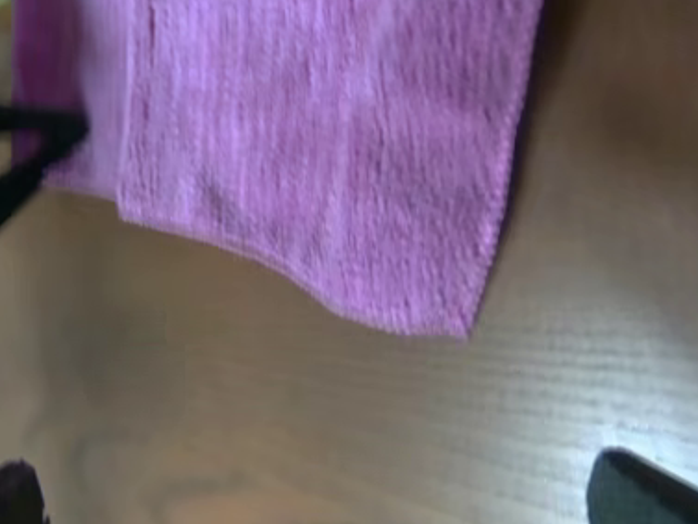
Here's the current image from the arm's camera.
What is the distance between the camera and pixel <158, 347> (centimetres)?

Roughly 27.8 cm.

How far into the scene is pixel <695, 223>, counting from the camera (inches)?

4.7 in.

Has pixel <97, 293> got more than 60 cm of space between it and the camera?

No.

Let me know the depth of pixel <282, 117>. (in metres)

Roughly 0.197 m.

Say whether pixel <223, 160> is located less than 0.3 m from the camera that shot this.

Yes.

